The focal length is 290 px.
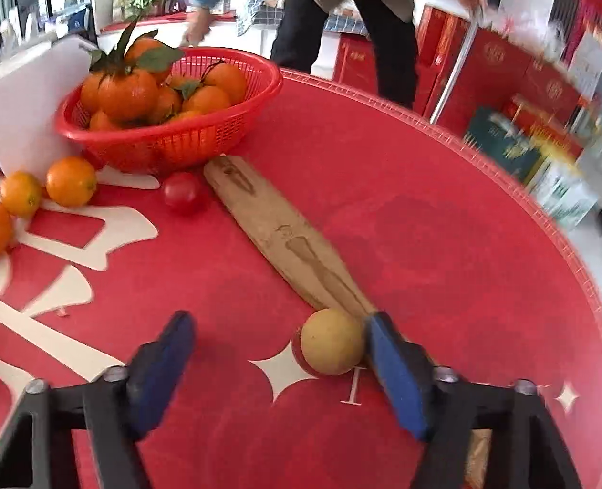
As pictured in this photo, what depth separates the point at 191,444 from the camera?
92 millimetres

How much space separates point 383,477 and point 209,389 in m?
0.085

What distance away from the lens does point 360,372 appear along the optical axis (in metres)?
0.122

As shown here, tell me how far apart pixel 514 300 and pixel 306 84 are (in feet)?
0.974

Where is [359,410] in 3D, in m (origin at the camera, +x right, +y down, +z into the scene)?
(0.027, 0.072, 0.111)

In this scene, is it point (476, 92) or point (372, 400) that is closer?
point (372, 400)

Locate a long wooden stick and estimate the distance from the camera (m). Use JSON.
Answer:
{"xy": [287, 241], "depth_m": 0.150}

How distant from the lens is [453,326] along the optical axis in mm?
142

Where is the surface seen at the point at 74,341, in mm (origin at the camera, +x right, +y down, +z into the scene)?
(-108, 48, 105)

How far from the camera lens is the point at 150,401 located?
0.066 metres

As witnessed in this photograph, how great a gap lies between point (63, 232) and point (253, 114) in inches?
5.70

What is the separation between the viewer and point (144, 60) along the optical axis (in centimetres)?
15.0

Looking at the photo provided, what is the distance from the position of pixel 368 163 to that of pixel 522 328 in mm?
166

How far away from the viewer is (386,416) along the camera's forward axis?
0.362ft

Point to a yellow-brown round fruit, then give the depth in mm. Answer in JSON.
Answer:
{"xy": [332, 341], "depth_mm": 109}

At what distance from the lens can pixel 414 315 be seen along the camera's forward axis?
143 millimetres

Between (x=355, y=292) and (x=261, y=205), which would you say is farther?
(x=261, y=205)

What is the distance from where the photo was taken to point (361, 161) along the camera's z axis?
0.218 meters

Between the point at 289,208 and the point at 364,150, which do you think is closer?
the point at 289,208
